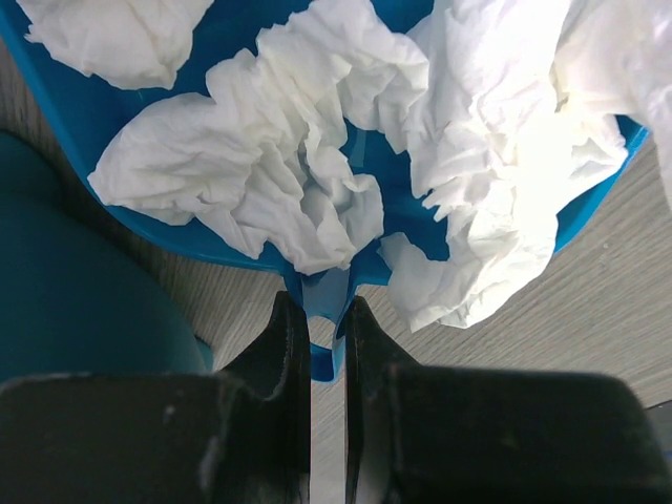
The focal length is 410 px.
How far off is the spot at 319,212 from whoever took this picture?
9.0cm
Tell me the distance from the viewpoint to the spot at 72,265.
11.5cm
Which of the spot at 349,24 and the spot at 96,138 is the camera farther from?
The spot at 96,138
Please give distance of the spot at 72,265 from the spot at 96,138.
4.4cm
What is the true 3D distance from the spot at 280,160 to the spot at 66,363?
7.4cm
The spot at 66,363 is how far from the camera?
10.0cm
